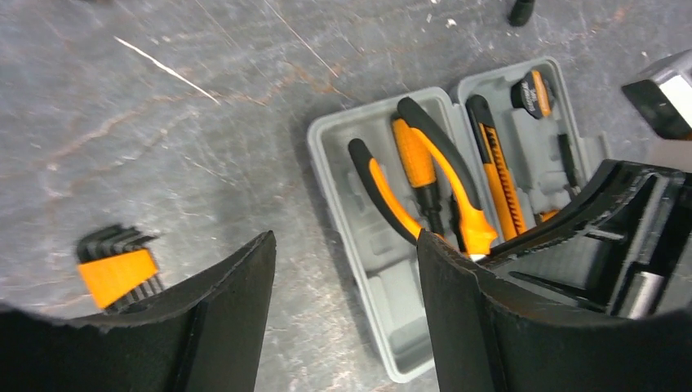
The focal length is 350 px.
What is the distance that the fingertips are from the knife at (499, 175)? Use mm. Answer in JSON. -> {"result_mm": 200}
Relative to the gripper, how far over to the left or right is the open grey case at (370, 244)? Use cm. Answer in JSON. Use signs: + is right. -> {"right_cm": 1.7}
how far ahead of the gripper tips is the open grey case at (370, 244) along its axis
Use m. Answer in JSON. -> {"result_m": 0.063}
